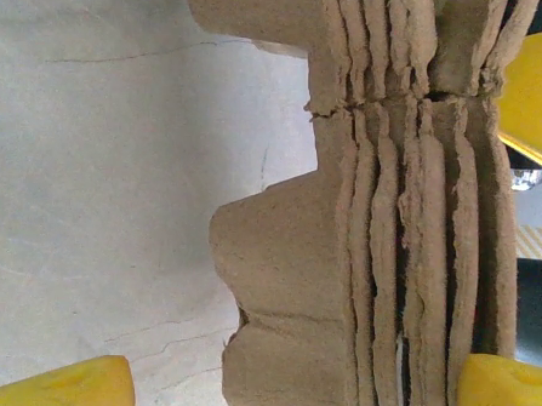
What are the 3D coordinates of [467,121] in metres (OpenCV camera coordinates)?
(0.037, -0.015, 0.089)

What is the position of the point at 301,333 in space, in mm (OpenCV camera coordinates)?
(7, 32, 115)

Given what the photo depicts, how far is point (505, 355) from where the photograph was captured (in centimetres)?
8.8

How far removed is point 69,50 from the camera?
14.0 cm

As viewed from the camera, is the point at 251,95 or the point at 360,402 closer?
the point at 360,402

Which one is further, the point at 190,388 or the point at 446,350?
the point at 190,388

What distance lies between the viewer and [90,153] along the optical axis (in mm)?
148

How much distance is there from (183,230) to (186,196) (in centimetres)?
1.3

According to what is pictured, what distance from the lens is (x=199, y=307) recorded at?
187mm

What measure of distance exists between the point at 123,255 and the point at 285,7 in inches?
3.90

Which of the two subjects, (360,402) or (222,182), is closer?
(360,402)

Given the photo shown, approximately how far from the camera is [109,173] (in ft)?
0.505

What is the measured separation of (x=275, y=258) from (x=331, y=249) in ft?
0.052

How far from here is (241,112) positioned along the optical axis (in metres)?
0.190

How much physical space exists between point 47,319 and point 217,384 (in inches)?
3.19

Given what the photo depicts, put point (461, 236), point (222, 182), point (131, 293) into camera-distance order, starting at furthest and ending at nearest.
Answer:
point (222, 182) → point (131, 293) → point (461, 236)

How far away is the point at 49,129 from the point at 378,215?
0.100 metres

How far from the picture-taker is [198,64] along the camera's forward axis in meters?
0.172

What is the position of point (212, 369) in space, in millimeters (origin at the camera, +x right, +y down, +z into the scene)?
(-24, 68, 196)

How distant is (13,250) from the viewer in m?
0.136

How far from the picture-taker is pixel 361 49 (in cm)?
8.9

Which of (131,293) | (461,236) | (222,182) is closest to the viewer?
(461,236)

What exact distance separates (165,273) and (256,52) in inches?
3.68
